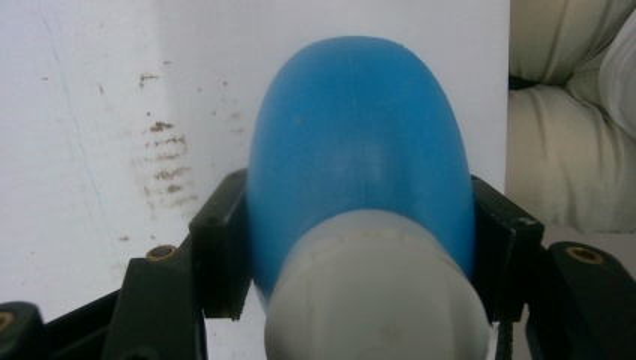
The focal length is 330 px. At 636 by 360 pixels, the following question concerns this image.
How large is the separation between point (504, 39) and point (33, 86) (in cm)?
31.8

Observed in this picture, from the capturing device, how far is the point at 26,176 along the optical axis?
0.794 ft

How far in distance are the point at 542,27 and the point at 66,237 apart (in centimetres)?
46.1

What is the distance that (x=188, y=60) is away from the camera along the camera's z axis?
216 millimetres

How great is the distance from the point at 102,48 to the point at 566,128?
39.9 cm

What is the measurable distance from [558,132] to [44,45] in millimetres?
431

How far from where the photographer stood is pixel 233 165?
23.3 cm

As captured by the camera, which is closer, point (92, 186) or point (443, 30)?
point (443, 30)

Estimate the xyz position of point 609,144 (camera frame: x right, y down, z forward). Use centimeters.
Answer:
(27.1, -3.3, 30.0)

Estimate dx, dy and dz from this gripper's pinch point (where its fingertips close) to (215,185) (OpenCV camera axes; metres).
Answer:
(-0.085, -0.004, 0.124)

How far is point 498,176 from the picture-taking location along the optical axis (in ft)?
0.746

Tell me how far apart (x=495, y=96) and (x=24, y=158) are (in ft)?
1.107

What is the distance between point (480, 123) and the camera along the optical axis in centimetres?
21.9

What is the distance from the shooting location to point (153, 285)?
0.205 ft

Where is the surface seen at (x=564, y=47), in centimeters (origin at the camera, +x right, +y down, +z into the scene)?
(24.4, -13.2, 31.9)

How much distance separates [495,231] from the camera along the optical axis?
3.04 inches

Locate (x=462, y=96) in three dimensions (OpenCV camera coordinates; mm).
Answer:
(96, -56, 215)

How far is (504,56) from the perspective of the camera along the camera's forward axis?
208 mm

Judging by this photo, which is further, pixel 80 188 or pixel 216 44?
pixel 80 188

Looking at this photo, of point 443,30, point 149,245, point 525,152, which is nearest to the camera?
point 443,30

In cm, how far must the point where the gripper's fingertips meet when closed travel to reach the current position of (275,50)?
14.1

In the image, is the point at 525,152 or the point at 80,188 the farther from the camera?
the point at 525,152

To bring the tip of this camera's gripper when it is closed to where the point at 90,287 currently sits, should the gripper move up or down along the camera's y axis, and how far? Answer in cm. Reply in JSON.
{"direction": "down", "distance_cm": 8.0}

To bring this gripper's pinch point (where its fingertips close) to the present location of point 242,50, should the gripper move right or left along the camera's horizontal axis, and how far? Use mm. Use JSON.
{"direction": "left", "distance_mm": 60}

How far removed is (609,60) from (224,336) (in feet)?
1.362

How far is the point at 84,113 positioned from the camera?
0.228m

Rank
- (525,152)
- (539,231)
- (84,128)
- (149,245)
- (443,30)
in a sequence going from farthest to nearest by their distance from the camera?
(525,152) > (149,245) > (84,128) > (443,30) > (539,231)
